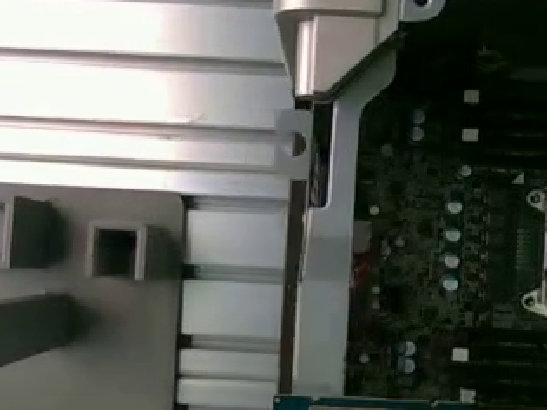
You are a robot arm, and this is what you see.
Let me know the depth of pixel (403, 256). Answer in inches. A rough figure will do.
around 14 inches
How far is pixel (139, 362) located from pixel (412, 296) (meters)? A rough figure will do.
around 0.16 meters
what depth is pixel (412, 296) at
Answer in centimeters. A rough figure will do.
around 37 centimeters
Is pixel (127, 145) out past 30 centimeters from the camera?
yes
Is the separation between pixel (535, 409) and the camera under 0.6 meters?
yes
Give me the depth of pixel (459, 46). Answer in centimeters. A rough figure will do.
around 31 centimeters
